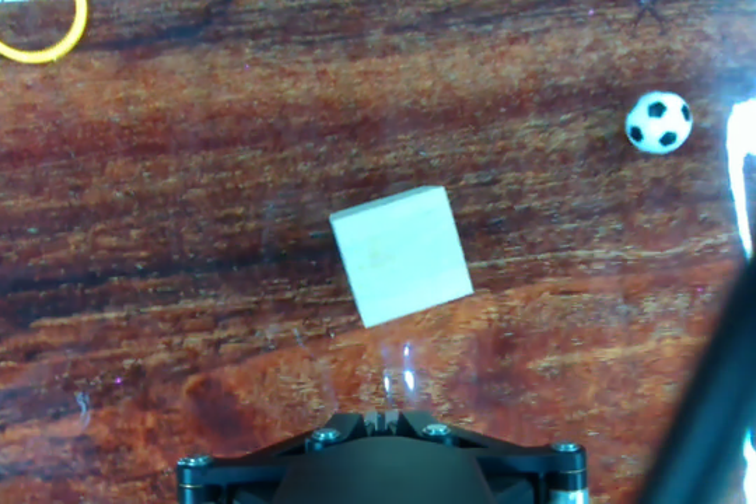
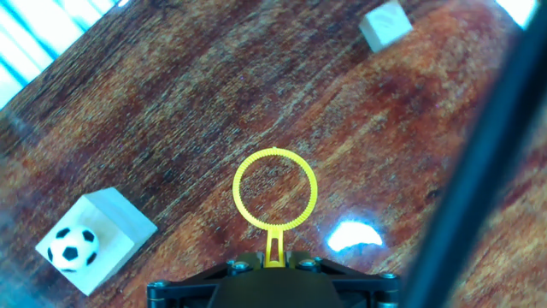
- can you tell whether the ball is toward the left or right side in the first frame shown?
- Right
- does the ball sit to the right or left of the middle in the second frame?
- Left
